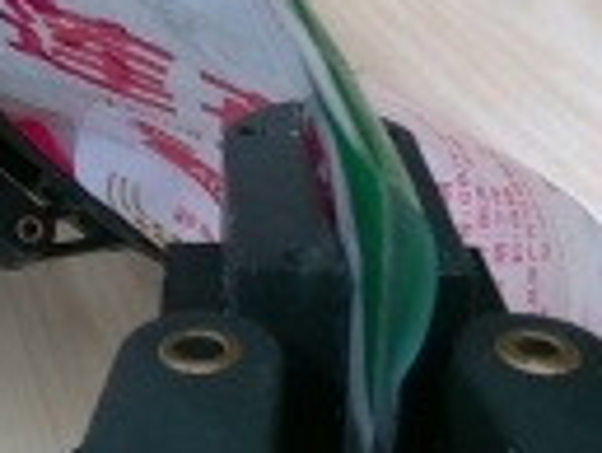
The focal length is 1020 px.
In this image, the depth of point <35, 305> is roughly 0.287 m.
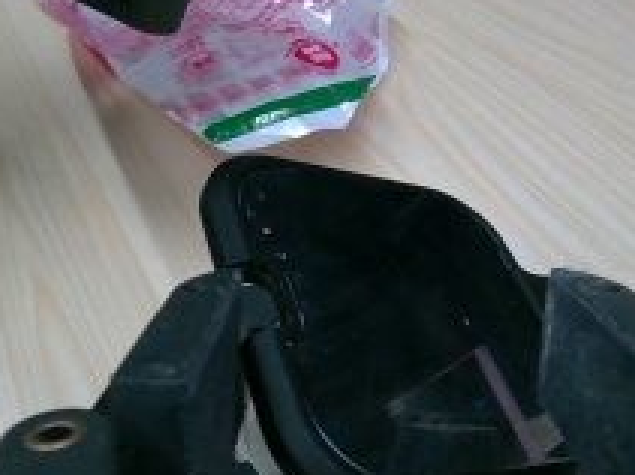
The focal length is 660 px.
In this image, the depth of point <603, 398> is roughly 0.081 m.
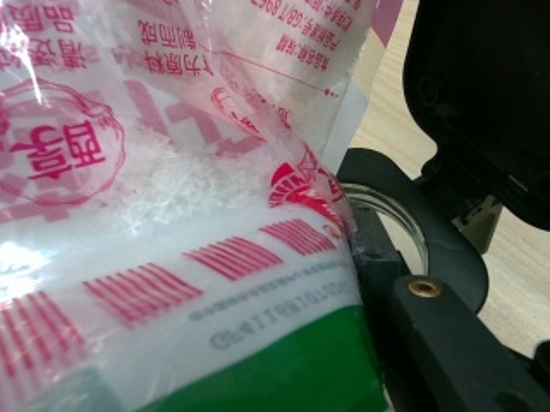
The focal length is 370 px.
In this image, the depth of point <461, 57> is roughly 0.102 m.
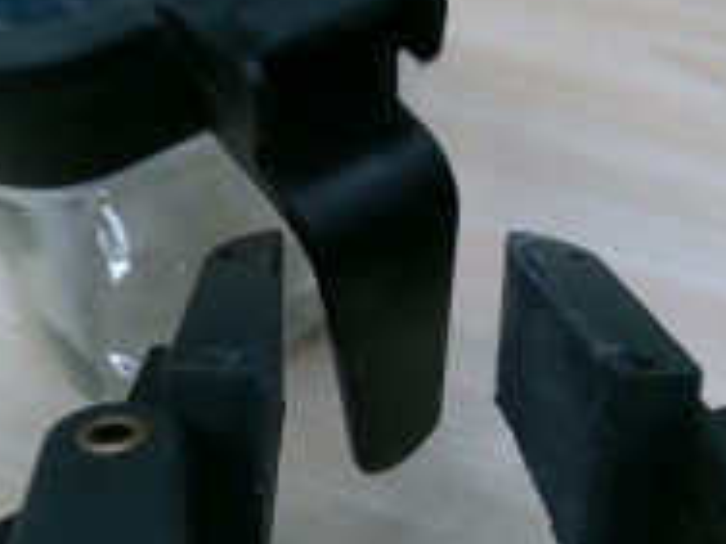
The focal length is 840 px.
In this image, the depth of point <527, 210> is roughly 0.184 m.
